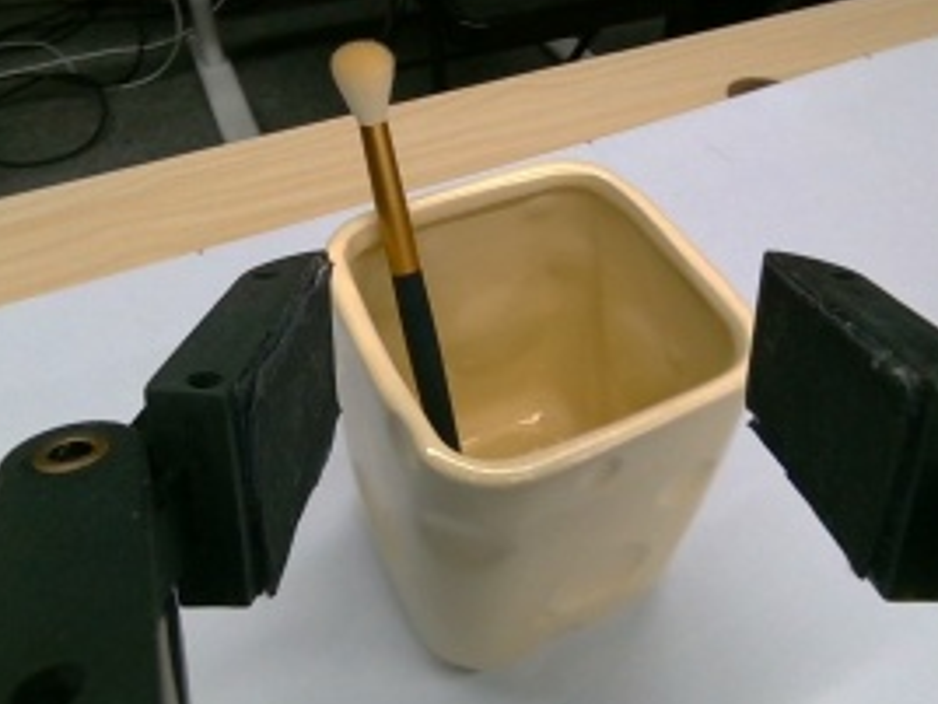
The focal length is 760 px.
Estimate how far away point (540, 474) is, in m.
0.14
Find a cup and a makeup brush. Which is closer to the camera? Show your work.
Cup: pixel (593, 320), depth ≈ 22.8 cm
Makeup brush: pixel (358, 61), depth ≈ 15.8 cm
Comparison: 15.8 < 22.8
Closer: makeup brush
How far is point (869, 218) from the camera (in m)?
0.36
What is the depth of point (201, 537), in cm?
7.5
